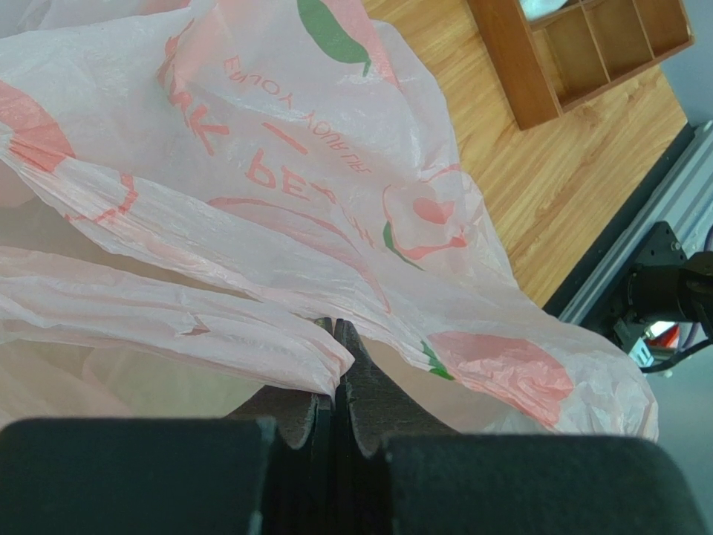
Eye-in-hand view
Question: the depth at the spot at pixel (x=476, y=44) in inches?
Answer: 19.1 inches

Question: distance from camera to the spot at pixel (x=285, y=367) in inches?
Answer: 3.9 inches

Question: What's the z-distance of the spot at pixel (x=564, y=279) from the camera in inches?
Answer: 20.8 inches

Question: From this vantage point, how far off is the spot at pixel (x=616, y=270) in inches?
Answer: 21.8 inches

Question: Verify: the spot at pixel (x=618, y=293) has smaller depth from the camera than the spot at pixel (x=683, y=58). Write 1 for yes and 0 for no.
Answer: 1

